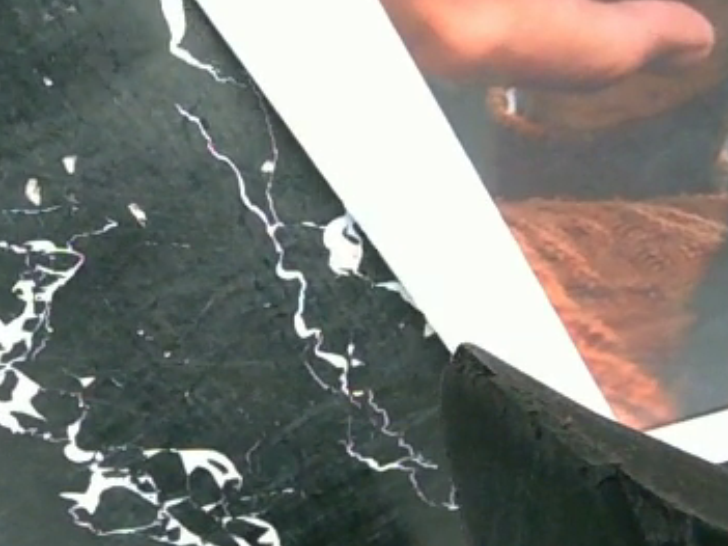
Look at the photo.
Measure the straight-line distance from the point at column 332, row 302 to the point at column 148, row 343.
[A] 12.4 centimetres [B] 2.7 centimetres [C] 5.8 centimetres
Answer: [C] 5.8 centimetres
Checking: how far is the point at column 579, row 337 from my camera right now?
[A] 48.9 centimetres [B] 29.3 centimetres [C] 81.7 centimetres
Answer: [B] 29.3 centimetres
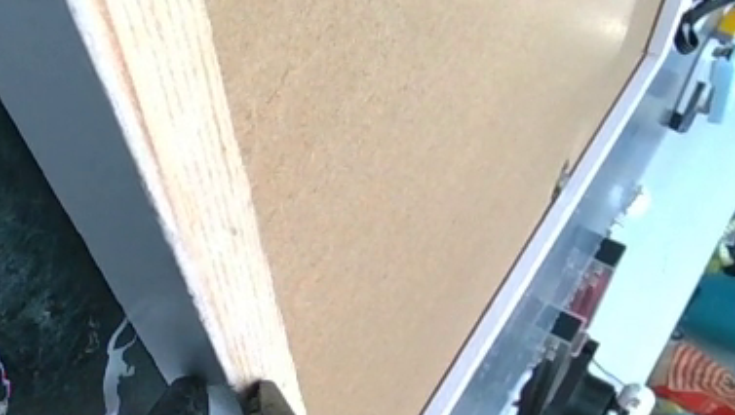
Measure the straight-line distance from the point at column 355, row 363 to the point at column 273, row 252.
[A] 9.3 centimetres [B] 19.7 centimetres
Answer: [A] 9.3 centimetres
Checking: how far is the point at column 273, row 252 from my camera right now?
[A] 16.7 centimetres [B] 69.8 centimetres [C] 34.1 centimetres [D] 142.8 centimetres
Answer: [A] 16.7 centimetres
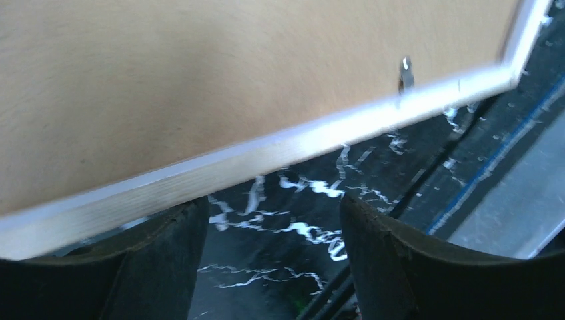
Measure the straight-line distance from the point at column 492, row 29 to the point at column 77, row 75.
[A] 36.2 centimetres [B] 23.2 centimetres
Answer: [B] 23.2 centimetres
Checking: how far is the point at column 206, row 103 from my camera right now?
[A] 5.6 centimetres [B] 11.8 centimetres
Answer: [B] 11.8 centimetres
